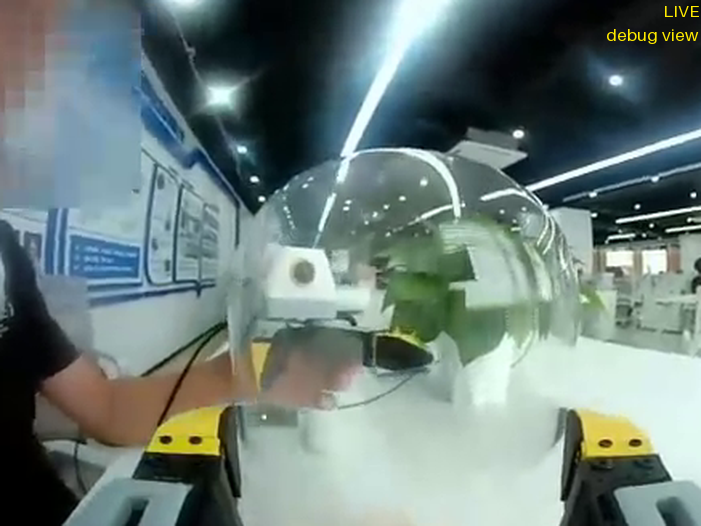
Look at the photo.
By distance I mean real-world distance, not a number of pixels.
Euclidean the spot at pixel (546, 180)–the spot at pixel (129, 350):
17.3 feet
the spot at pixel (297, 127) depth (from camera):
12.6 feet
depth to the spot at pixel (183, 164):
11.3 feet
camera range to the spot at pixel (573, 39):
5.9 feet
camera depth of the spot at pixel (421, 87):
9.6 feet
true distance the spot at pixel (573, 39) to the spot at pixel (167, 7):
10.5 feet
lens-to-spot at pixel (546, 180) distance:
13.7 feet
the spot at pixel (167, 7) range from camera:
5.8 feet
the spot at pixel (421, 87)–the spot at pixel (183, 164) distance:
8.9 feet
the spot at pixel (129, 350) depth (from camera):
7.1 feet
